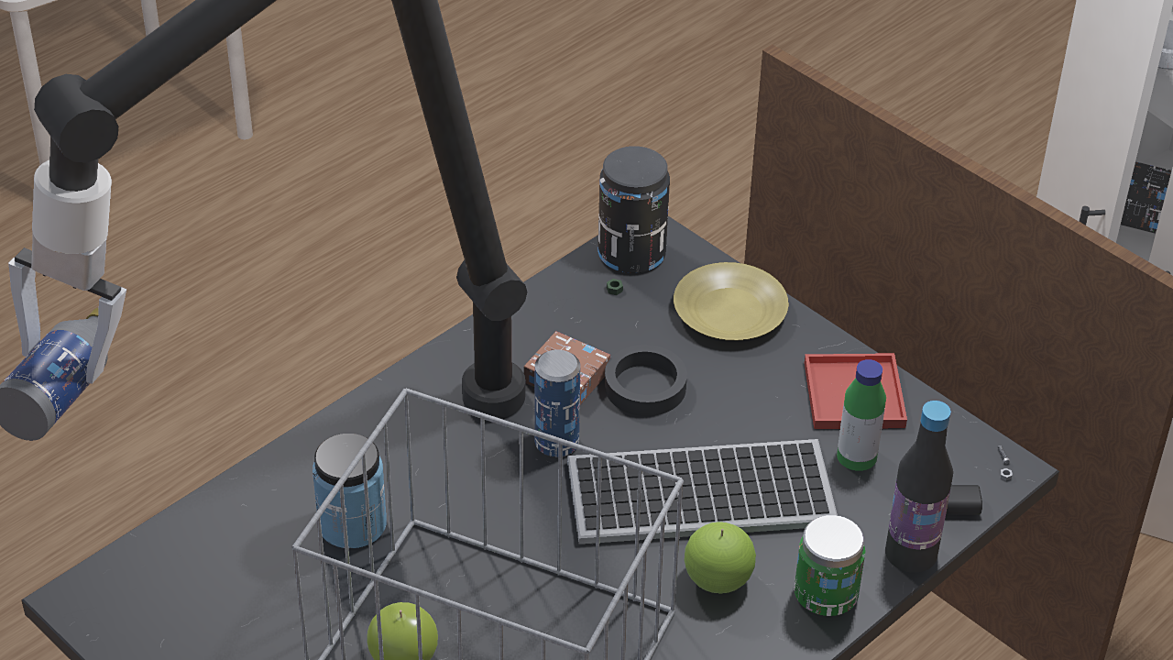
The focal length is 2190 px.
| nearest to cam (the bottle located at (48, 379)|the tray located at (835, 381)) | the bottle |
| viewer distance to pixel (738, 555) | 2.42 m |
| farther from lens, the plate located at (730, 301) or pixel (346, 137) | pixel (346, 137) |
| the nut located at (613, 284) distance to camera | 2.83 m |
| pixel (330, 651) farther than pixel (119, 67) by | 0.33 m |
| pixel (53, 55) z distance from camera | 4.26 m |
